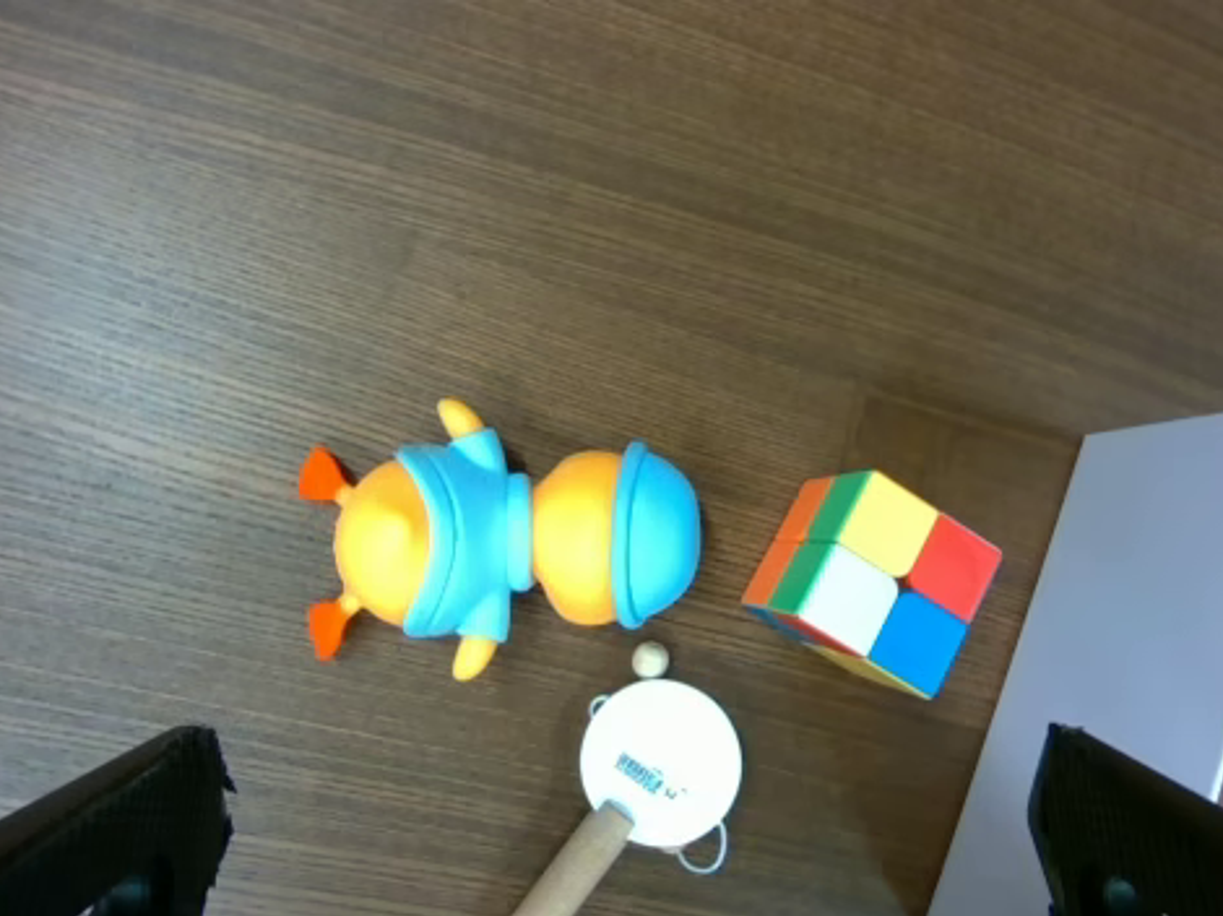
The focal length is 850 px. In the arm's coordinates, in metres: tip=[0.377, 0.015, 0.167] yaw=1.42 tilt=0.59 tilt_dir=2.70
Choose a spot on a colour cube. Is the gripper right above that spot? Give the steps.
Colour cube: at (873, 581)
Going straight down, the gripper lands at: (522, 631)
Gap right in the picture ≈ 0.096 m
Gap up in the picture ≈ 0.019 m
Picture right, in the arm's axes = (cos(yaw), sin(yaw)) = (cos(1.42), sin(1.42)) = (0.150, 0.989)
Picture up, in the arm's axes = (-sin(yaw), cos(yaw)) = (-0.989, 0.150)
Move = gap right · picture right + gap up · picture up = 0.096 · (0.150, 0.989) + 0.019 · (-0.989, 0.150) = (-0.004, 0.098) m
Target = tip + move = (0.377, 0.015) + (-0.004, 0.098) = (0.373, 0.113) m
Distance to move = √((-0.004)² + 0.098²) = 0.098 m
Lined up (within 0.02 m)? 0.098 ≥ 0.02, so no
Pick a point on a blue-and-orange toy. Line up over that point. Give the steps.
Blue-and-orange toy: at (451, 537)
Going straight down, the gripper lands at: (522, 631)
Gap right in the picture ≈ -0.023 m
Gap up in the picture ≈ 0.029 m
Picture right, in the arm's axes = (cos(yaw), sin(yaw)) = (cos(1.42), sin(1.42)) = (0.150, 0.989)
Picture up, in the arm's axes = (-sin(yaw), cos(yaw)) = (-0.989, 0.150)
Move = gap right · picture right + gap up · picture up = -0.023 · (0.150, 0.989) + 0.029 · (-0.989, 0.150) = (-0.032, -0.018) m
Target = tip + move = (0.377, 0.015) + (-0.032, -0.018) = (0.345, -0.003) m
Distance to move = √((-0.032)² + (-0.018)²) = 0.037 m
Lined up already (within 0.02 m)? 0.037 ≥ 0.02, so no
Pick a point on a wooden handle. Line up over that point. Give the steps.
Wooden handle: at (560, 893)
Going straight down, the gripper lands at: (522, 631)
Gap right in the picture ≈ 0.013 m
Gap up in the picture ≈ -0.077 m
Picture right, in the arm's axes = (cos(yaw), sin(yaw)) = (cos(1.42), sin(1.42)) = (0.150, 0.989)
Picture up, in the arm's axes = (-sin(yaw), cos(yaw)) = (-0.989, 0.150)
Move = gap right · picture right + gap up · picture up = 0.013 · (0.150, 0.989) + (-0.077) · (-0.989, 0.150) = (0.078, 0.001) m
Target = tip + move = (0.377, 0.015) + (0.078, 0.001) = (0.455, 0.016) m
Distance to move = √(0.078² + 0.001²) = 0.078 m
Lined up already (within 0.02 m)? 0.078 ≥ 0.02, so no
